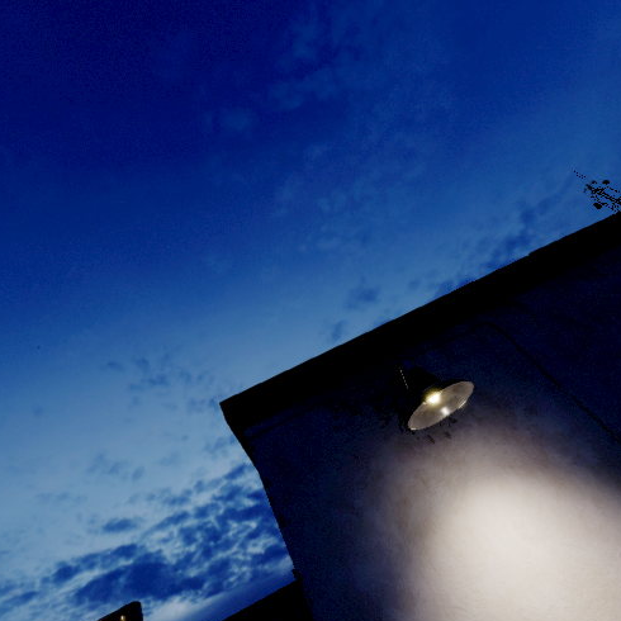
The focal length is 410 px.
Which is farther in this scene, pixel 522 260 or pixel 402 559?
pixel 522 260

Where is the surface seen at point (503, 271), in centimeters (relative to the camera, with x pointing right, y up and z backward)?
(167, 34, -373)

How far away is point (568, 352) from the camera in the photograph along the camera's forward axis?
326 cm

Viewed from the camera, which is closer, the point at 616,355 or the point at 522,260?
the point at 616,355

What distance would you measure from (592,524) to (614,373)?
110cm

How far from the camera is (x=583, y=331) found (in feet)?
11.0

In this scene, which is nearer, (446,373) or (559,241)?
(446,373)

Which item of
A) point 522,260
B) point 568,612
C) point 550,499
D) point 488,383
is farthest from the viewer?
point 522,260

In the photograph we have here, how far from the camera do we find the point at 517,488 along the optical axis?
8.91ft

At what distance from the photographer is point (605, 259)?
379 centimetres

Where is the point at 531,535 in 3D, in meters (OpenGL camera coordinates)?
(1.27, -1.31, -2.56)

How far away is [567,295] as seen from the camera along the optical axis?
3593mm

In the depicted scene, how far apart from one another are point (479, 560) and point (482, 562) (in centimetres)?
1

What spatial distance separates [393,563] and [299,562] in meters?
0.56

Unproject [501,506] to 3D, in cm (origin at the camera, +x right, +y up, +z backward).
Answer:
(115, -120, -266)

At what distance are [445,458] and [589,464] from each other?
2.78 feet

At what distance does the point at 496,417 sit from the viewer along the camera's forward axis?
301 centimetres

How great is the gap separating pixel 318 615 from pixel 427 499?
36.7 inches

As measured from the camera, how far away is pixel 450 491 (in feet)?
9.00

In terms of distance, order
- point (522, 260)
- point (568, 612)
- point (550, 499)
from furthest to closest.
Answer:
point (522, 260), point (550, 499), point (568, 612)

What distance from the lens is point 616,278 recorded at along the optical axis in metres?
3.65

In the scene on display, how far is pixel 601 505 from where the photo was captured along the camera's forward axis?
2623 mm

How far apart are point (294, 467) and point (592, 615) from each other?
1744 mm
